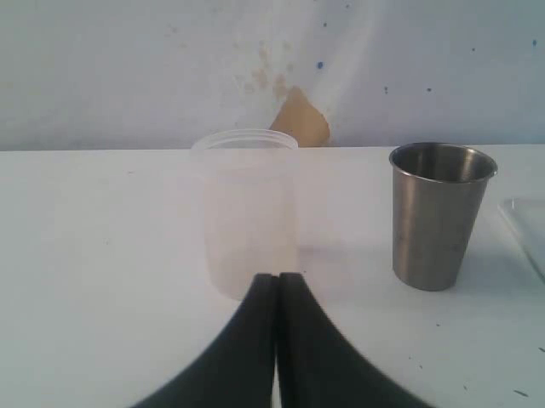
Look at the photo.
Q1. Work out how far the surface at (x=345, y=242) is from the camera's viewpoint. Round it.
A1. 48 cm

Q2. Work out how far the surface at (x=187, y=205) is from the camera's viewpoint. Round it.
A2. 57 cm

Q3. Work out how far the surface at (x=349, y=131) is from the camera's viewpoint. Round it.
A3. 75 cm

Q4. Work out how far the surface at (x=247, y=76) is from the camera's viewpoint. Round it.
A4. 70 cm

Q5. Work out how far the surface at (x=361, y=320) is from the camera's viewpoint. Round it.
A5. 37 cm

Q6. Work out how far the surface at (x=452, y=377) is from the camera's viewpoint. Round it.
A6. 32 cm

